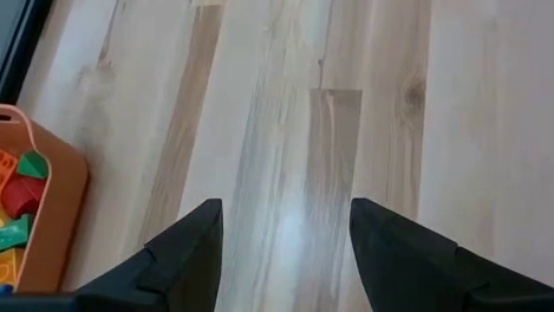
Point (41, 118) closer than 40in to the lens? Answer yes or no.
Yes.
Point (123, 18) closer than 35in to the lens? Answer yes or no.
Yes.
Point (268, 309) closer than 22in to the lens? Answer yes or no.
Yes.
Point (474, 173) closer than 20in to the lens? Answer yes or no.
Yes.
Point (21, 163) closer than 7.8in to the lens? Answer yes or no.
No.
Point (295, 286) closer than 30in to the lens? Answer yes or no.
Yes.
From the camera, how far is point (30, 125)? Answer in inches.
Roughly 10.5in.
